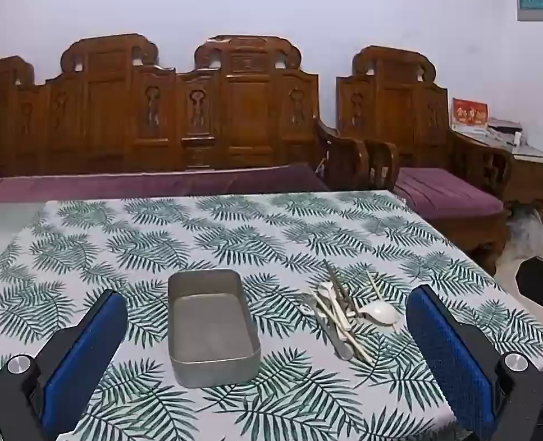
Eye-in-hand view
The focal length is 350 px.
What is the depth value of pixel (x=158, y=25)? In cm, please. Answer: 143.8 cm
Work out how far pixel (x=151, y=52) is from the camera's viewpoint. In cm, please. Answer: 146.5 cm
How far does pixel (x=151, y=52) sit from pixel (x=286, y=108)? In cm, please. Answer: 73.0 cm
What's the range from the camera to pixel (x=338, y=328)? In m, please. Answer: 0.535 m
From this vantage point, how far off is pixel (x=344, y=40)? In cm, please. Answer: 160.9 cm
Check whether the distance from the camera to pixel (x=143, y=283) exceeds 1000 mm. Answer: No
